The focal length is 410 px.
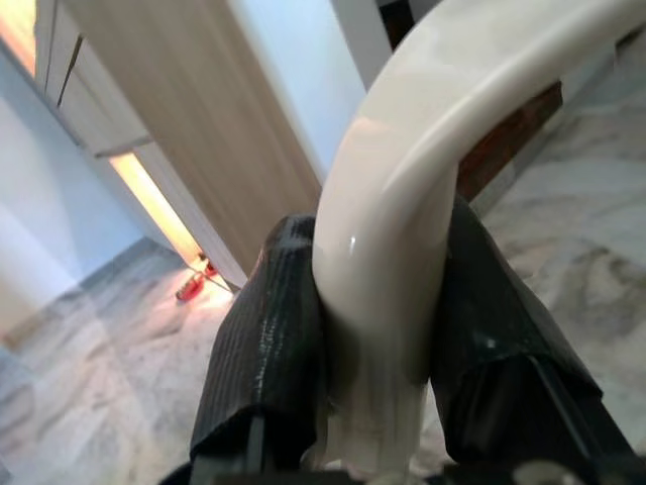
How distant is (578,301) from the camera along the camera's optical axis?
0.992 m

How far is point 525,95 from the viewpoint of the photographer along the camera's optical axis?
79mm

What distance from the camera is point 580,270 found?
3.482ft

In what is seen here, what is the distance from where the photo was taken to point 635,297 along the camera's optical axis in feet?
3.093

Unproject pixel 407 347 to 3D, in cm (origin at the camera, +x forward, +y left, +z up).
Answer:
(6.7, -1.4, -1.8)

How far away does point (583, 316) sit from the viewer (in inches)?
37.77

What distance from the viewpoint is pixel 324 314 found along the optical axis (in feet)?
0.220

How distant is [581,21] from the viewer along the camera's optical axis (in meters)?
0.067

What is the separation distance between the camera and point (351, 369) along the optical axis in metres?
0.071

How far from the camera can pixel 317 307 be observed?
6.5cm

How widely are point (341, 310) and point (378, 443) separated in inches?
1.50

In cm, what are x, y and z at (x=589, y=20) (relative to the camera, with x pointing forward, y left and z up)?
(6.6, -4.4, 3.5)

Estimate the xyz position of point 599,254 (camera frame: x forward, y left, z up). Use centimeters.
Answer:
(107.6, -73.9, -4.8)
